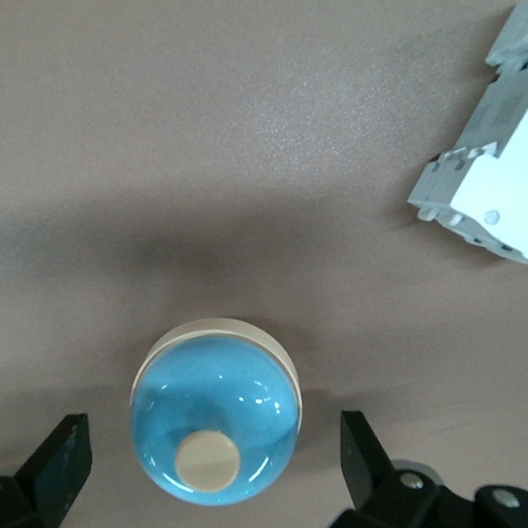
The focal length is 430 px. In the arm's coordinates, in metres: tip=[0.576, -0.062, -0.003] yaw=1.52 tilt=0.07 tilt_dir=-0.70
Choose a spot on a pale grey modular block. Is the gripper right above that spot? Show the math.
Pale grey modular block: at (516, 186)
Where the gripper would land: (214, 420)
Error right in the picture ≈ 0.086 m
Error up in the picture ≈ 0.086 m
Picture right, in the arm's axes = (cos(yaw), sin(yaw)) = (cos(1.52), sin(1.52)) = (0.051, 0.999)
Picture up, in the arm's axes = (-sin(yaw), cos(yaw)) = (-0.999, 0.051)
Move = error right × picture right + error up × picture up = 0.086 × (0.051, 0.999) + 0.086 × (-0.999, 0.051) = (-0.082, 0.090) m
New position = tip + move = (0.576, -0.062) + (-0.082, 0.090) = (0.494, 0.028) m
Length of the move = √((-0.082)² + 0.090²) = 0.122 m
Lined up (within 0.02 m)? 0.122 ≥ 0.02, so no
